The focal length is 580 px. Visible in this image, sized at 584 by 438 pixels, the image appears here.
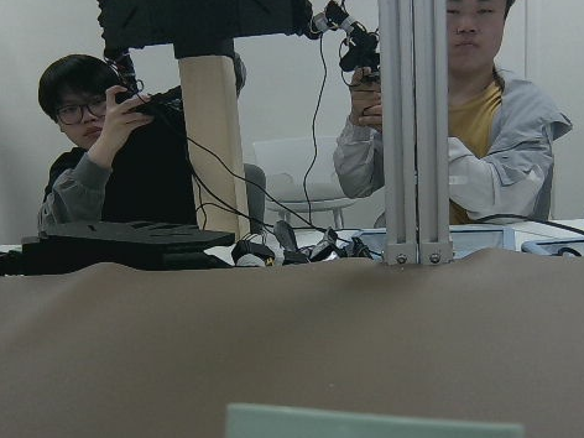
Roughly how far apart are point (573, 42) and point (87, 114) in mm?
1841

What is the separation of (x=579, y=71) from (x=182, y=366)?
234.0 centimetres

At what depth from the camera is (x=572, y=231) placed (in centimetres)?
106.2

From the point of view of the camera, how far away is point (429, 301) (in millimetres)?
474

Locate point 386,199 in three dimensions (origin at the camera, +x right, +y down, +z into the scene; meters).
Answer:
(0.095, -0.019, 0.578)

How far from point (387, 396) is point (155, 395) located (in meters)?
0.14

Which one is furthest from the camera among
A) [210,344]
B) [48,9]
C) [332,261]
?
[48,9]

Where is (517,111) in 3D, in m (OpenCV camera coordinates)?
(0.550, -0.261, 1.396)

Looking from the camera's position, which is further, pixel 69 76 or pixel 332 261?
pixel 69 76

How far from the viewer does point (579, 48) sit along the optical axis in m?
2.25

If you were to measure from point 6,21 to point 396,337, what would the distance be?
2725 mm

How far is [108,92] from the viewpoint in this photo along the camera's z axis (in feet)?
4.50

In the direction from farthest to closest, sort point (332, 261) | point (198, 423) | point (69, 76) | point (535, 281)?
point (69, 76)
point (332, 261)
point (535, 281)
point (198, 423)

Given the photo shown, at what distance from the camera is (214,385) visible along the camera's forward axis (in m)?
0.36

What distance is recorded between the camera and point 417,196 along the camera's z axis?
1.873 ft

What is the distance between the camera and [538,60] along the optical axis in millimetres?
2282

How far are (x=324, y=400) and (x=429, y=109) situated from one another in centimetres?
32.9

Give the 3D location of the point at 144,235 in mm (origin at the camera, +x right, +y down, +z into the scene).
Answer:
(-186, 21, 734)

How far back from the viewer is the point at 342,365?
36.9cm

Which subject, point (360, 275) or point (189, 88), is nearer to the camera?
point (360, 275)

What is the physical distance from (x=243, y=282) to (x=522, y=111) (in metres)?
1.06

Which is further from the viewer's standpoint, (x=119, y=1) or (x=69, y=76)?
(x=69, y=76)

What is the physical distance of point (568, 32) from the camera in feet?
7.39
